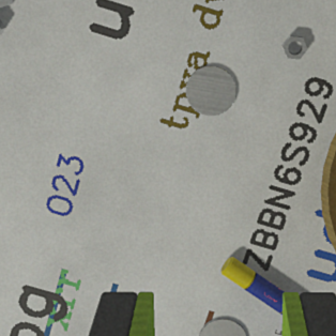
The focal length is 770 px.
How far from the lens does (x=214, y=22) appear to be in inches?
13.48

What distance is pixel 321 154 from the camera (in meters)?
0.357

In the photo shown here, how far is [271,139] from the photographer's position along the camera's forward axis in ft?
1.169

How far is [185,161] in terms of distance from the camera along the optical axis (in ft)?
1.187

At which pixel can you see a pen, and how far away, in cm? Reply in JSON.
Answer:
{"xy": [274, 302], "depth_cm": 36.9}

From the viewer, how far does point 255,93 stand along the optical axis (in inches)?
13.80

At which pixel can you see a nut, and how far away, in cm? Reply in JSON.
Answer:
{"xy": [299, 52], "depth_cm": 33.9}

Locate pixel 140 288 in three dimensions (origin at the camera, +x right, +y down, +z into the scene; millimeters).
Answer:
(-13, 59, 382)

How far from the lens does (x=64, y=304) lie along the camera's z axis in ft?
1.270

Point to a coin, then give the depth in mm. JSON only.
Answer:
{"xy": [211, 90], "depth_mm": 349}

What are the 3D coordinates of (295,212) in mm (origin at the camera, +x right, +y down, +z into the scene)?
(61, 21, 366)

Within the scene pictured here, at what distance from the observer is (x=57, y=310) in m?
0.388

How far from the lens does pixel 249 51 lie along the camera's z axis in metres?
0.345
